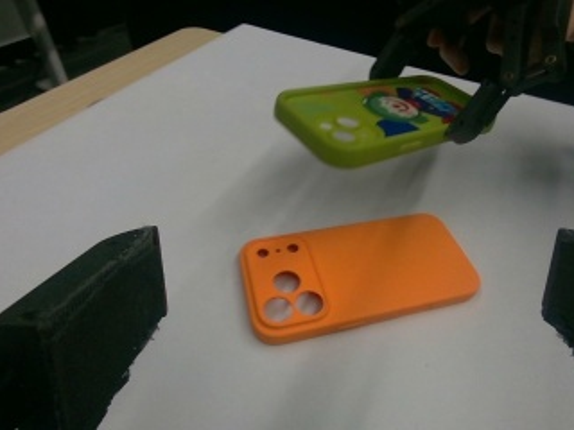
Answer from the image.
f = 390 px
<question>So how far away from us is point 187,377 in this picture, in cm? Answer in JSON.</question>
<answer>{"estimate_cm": 21.3}</answer>
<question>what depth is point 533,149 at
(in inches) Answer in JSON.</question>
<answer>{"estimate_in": 14.8}</answer>
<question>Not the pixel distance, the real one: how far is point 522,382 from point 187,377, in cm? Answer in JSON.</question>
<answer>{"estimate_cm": 18.9}</answer>
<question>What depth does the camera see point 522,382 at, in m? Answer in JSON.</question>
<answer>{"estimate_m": 0.212}</answer>
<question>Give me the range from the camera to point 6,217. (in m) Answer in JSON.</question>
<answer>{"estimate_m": 0.292}</answer>
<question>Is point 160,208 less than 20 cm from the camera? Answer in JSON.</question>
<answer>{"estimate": false}</answer>
